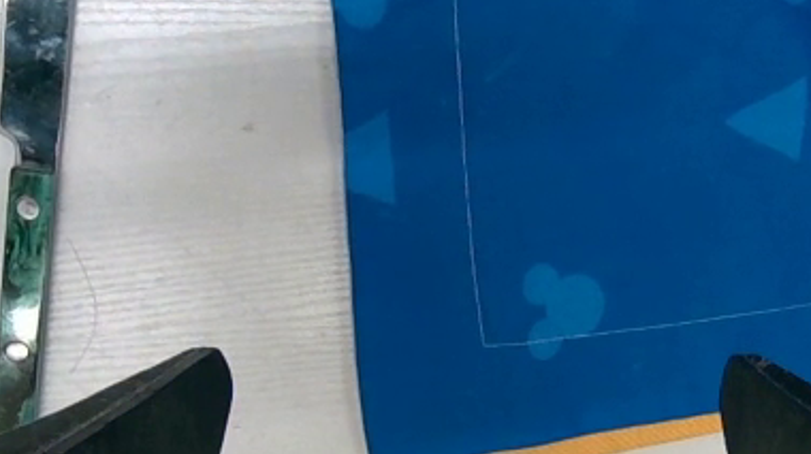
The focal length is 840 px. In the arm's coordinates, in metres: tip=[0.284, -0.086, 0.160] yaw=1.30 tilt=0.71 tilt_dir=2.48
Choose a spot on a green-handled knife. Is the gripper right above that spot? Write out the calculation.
Green-handled knife: pixel (33, 73)
Spot straight below the gripper: (361, 230)
Error right in the picture ≈ -0.094 m
Error up in the picture ≈ 0.052 m
Picture right, in the arm's axes = (cos(yaw), sin(yaw)) = (cos(1.30), sin(1.30)) = (0.267, 0.964)
Picture up, in the arm's axes = (-sin(yaw), cos(yaw)) = (-0.964, 0.267)
Move = error right × picture right + error up × picture up = -0.094 × (0.267, 0.964) + 0.052 × (-0.964, 0.267) = (-0.075, -0.077) m
New position = tip + move = (0.284, -0.086) + (-0.075, -0.077) = (0.209, -0.163) m
Distance to move = √((-0.075)² + (-0.077)²) = 0.107 m
Lined up (within 0.02 m)? 0.107 ≥ 0.02, so no
